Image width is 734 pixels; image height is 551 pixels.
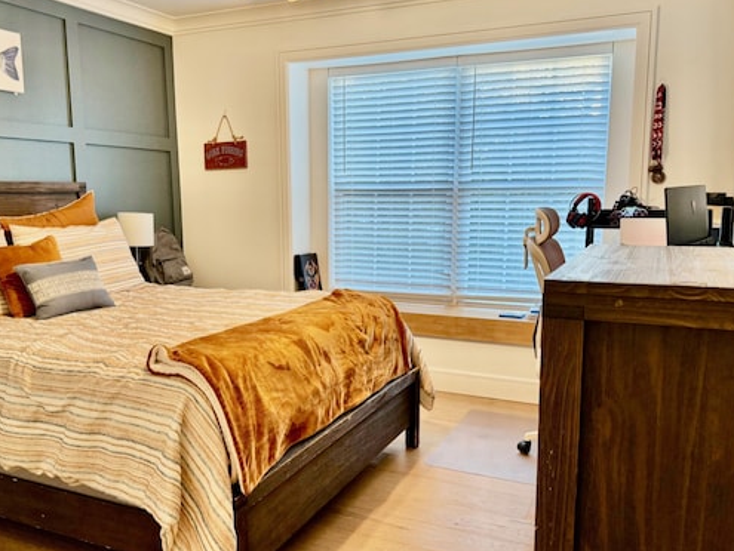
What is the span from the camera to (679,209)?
7.71 feet

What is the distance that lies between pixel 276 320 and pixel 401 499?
3.03 ft

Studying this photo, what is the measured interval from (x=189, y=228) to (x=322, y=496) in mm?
2873

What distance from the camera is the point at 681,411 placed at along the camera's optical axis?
0.79 metres

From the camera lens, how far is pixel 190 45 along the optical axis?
442 centimetres

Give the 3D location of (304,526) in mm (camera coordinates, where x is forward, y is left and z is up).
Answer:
(2342, 239, -962)

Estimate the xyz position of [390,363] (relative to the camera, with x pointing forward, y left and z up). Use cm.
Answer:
(278, -10, -40)

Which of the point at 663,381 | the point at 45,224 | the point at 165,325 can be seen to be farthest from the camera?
the point at 45,224

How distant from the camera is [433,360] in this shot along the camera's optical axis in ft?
13.4

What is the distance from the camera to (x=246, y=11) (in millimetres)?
4189

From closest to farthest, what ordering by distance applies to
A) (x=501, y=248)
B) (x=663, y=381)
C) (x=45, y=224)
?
(x=663, y=381), (x=45, y=224), (x=501, y=248)

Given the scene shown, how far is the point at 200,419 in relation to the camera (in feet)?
5.44

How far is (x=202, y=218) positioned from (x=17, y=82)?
4.99 feet

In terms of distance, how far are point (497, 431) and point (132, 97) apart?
10.4 feet

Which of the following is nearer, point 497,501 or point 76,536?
point 76,536

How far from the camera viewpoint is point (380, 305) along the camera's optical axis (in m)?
2.88

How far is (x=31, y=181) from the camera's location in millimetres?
3470

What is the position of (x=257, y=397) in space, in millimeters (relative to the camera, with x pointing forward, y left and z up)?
(1844, 331, -368)

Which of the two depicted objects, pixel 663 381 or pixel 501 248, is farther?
pixel 501 248

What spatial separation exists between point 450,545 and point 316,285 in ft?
8.20

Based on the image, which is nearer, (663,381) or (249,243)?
(663,381)

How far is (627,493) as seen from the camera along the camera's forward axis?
0.82m

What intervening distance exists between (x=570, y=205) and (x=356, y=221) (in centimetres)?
143
